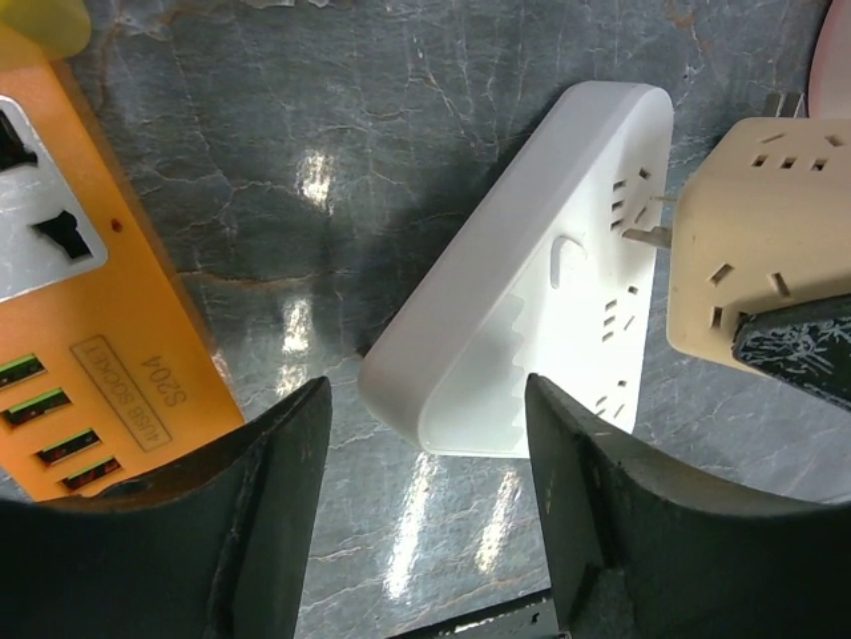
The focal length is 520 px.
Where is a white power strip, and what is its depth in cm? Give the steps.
Pixel: (539, 289)
Opposite edges: (490, 455), (531, 137)
Size in pixels = √((531 - 490)² + (455 - 137)²) = 321 px
Physical size ≈ 10.2 cm
Distance from the camera = focal length · physical size / size in pixels = 520 · 10.2 / 321 = 16.5 cm
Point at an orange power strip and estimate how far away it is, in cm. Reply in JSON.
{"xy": [113, 389], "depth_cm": 11.8}
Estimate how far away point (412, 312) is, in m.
0.155
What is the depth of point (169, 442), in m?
0.130
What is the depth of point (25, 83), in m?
0.091
